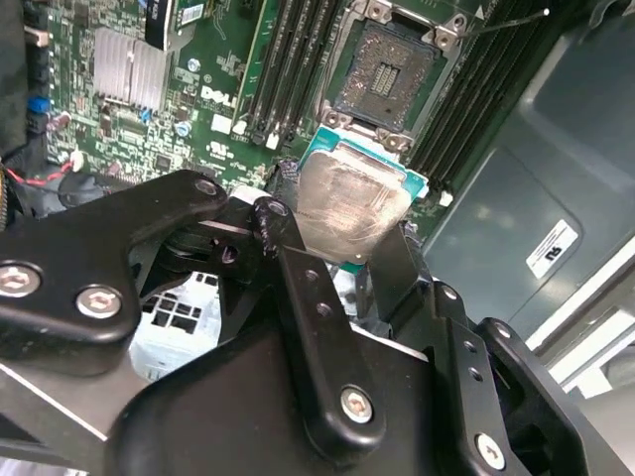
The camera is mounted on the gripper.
- Would the finned alu heatsink at (131, 68) make it through a 2cm-wide passage?
- no
- The finned alu heatsink at (131, 68) — depth in cm?
- I'd say 25.1cm.
